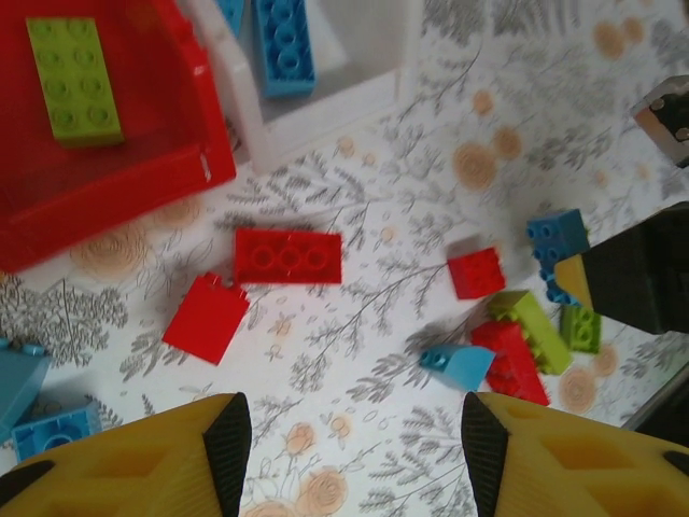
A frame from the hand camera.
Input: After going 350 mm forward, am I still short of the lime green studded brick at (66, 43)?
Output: no
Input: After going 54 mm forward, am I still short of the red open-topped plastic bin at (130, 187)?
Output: yes
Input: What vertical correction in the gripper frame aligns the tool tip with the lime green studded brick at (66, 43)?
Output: It's 7.9 cm up in the gripper's frame.
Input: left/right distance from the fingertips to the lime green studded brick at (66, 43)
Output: That's 15.1 cm to the left.
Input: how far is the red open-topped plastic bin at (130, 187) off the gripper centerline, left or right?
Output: My estimate is 10.9 cm to the left.
